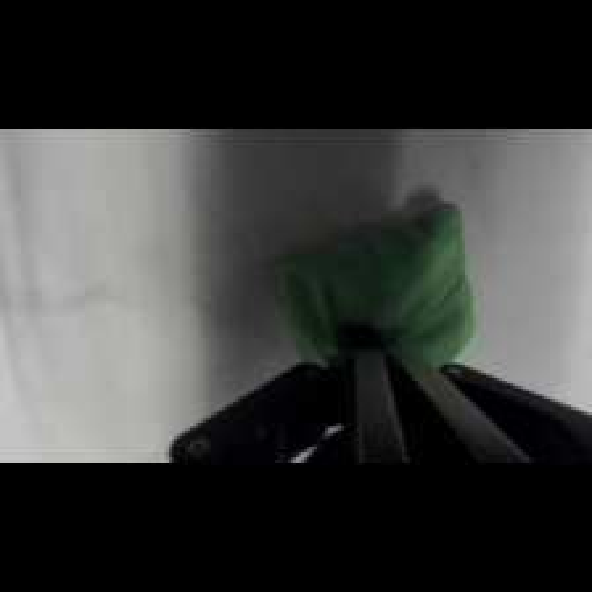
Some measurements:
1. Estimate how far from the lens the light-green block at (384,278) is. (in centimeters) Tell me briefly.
Depth: 14.0cm.
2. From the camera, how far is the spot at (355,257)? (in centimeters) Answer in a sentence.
It's 14.7cm away.
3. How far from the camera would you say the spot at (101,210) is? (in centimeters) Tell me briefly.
Depth: 16.0cm.
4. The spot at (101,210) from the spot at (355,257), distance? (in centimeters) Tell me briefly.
Just about 12.8cm.
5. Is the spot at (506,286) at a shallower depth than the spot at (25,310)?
No.
